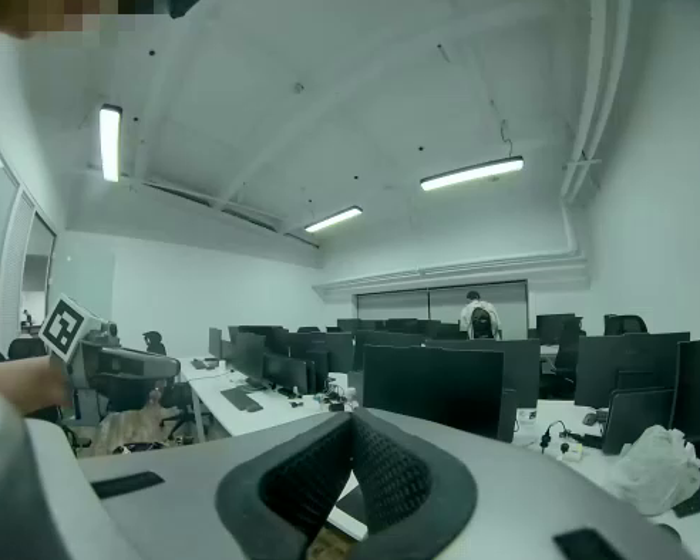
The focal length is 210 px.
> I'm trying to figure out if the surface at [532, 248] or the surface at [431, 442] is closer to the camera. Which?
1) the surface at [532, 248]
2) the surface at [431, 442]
2)
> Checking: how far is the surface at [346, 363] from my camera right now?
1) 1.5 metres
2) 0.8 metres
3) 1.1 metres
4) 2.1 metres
1)
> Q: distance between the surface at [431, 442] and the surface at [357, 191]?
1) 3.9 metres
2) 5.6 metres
1)
